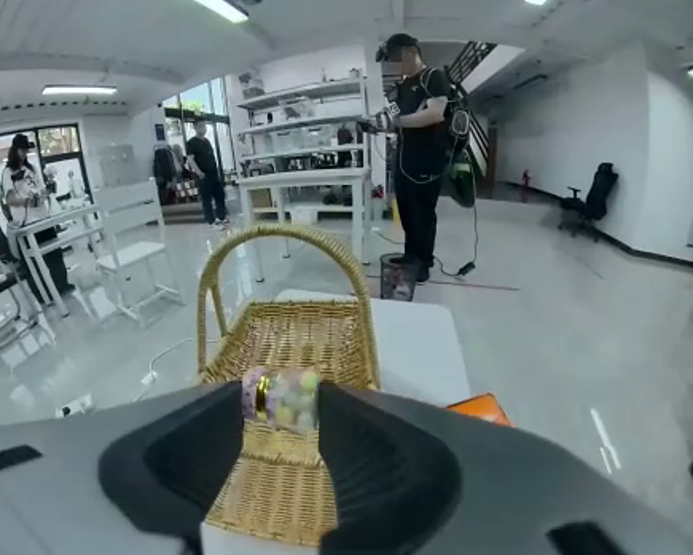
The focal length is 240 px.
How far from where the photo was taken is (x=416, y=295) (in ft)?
5.140

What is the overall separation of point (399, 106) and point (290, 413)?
1.721m

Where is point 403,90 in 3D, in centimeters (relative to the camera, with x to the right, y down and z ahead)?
(41.9, -115.4, 130.7)

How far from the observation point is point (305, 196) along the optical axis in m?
3.914

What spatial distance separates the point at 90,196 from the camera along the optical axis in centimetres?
291.1

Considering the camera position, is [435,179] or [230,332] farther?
[435,179]

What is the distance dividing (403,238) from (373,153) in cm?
146.7

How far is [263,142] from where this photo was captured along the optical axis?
322.7cm

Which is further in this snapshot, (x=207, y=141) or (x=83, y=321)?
(x=207, y=141)

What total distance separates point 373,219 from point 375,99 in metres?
1.672

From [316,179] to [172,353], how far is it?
122.2 centimetres

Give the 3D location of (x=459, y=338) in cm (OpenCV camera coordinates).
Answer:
(57.9, 30.6, 120.8)

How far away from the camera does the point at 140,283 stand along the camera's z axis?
1611mm

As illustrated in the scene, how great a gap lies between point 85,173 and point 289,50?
15.178 ft

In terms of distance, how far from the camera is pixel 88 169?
271.3 cm

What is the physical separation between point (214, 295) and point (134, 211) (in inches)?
51.52

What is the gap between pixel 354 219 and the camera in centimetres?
135.5

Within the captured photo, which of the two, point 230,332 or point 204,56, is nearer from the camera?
point 230,332

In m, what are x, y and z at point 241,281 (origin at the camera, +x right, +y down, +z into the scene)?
(-0.787, 0.034, 1.687)

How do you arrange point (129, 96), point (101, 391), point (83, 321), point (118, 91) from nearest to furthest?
point (101, 391) < point (83, 321) < point (118, 91) < point (129, 96)

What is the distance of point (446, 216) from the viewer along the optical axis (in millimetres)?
3528

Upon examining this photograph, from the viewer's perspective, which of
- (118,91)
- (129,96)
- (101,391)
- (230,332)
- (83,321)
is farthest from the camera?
(129,96)

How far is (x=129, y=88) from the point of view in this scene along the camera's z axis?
247.6cm
